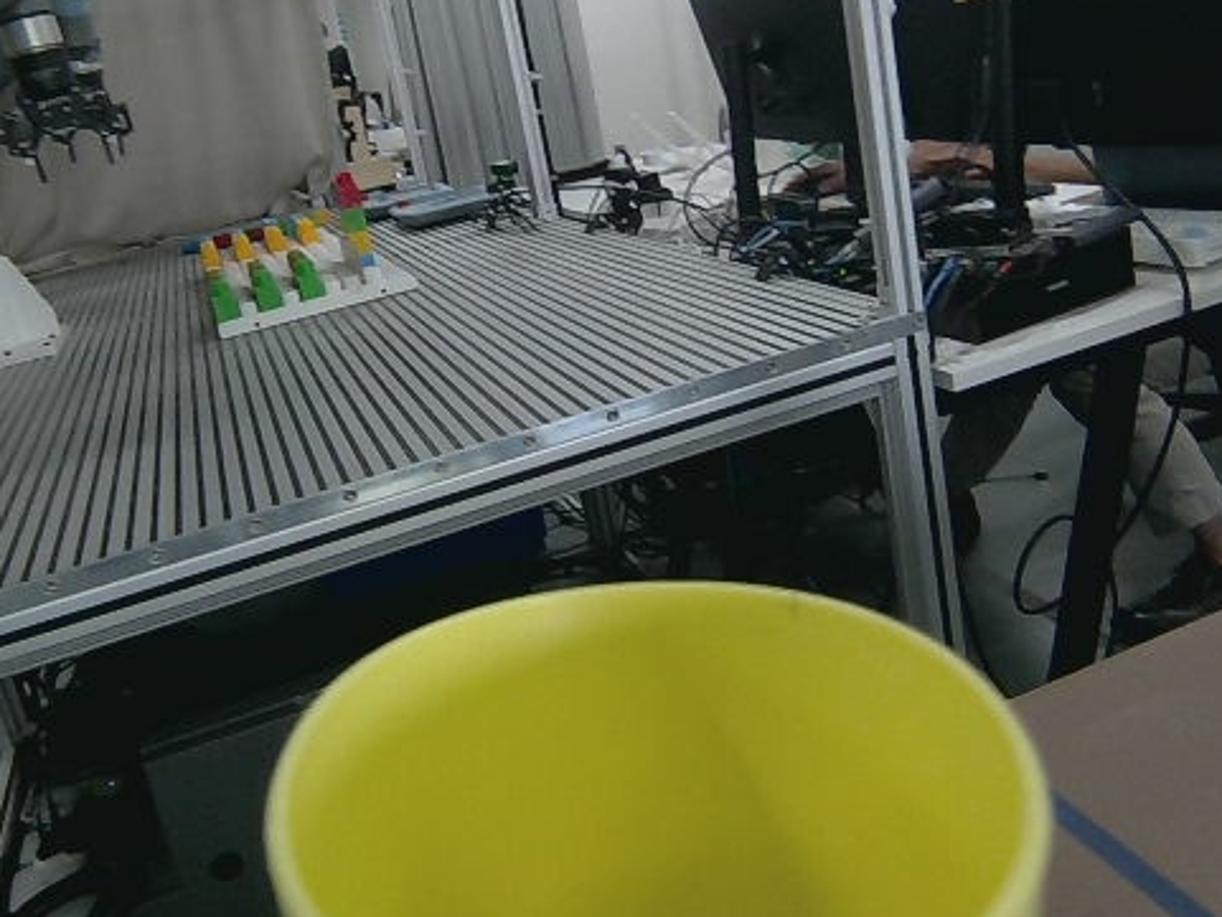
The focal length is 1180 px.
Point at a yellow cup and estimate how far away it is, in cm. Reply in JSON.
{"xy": [641, 763], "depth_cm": 14.9}
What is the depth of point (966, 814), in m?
0.119
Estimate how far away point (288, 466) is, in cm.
107.9
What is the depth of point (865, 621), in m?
0.135
